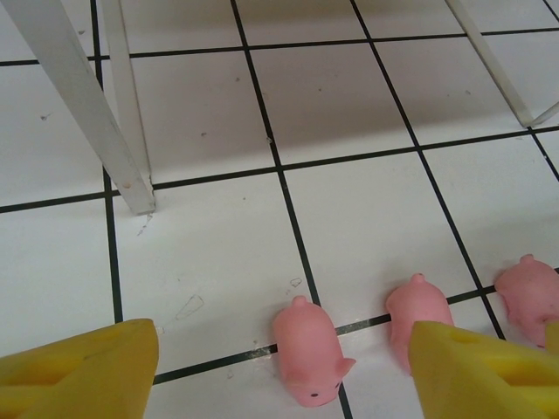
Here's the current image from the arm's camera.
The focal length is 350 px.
Before the grasp: does the pink pig toy at column 313, row 364 fit within a 4.3 cm grip aperture?
A: Yes
B: No
Answer: A
Any idea how far the white shelf leg at column 44, row 24 is from the pink pig toy at column 313, row 364?
A: 23 cm
B: 10 cm
C: 15 cm
Answer: C
Measure longest side of the pink pig toy at column 313, row 364.
A: 8 cm
B: 4 cm
Answer: B
